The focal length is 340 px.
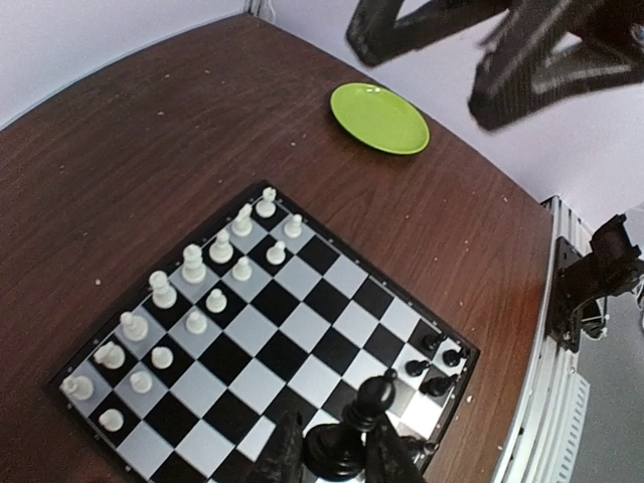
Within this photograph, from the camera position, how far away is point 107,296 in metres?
0.25

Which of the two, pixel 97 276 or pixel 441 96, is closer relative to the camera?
pixel 97 276

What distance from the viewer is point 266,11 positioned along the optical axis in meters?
0.59

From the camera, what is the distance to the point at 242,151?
36.5cm

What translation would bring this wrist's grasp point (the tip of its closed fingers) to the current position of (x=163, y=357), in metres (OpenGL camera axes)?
(-0.125, -0.026, -0.128)

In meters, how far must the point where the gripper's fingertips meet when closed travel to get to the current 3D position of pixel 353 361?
0.18

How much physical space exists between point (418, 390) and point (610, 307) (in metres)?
0.45

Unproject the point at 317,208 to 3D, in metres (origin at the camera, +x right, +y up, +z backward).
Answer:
(-0.014, 0.045, -0.357)

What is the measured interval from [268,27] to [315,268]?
19.93 inches

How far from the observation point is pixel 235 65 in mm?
446

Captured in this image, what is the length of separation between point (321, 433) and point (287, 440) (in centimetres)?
1.3

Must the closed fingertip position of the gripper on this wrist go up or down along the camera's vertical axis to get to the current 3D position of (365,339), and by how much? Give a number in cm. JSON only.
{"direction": "down", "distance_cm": 2.3}

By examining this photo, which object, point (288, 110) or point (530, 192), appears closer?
point (288, 110)

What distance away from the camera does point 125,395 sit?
20.1 cm

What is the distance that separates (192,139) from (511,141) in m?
0.51

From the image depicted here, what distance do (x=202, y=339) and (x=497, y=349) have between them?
30.5cm

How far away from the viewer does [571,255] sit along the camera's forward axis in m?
0.46

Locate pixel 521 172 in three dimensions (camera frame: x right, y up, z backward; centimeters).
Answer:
(35.5, 14.6, -55.2)

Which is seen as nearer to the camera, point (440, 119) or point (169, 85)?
point (169, 85)

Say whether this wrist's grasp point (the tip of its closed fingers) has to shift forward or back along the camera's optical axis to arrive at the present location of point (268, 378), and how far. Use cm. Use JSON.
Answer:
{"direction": "forward", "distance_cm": 15.0}

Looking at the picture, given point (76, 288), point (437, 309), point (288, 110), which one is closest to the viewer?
point (76, 288)

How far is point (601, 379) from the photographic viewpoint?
0.37 meters

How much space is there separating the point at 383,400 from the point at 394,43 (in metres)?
0.10

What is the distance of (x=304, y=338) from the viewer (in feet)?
0.88

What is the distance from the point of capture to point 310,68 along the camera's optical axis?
495 millimetres

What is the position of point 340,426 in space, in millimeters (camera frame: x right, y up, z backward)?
(3, -48, -84)

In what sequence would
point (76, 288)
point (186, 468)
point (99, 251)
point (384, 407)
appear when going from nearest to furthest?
point (384, 407), point (186, 468), point (76, 288), point (99, 251)
